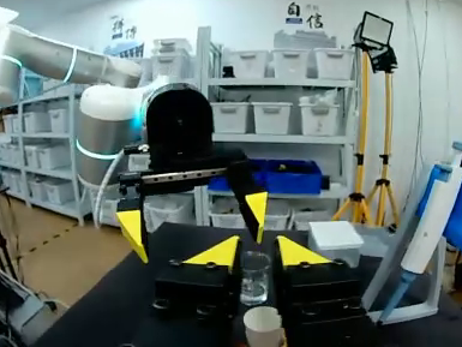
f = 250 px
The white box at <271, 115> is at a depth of 1.83 m.
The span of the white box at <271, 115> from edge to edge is 0.24 m.
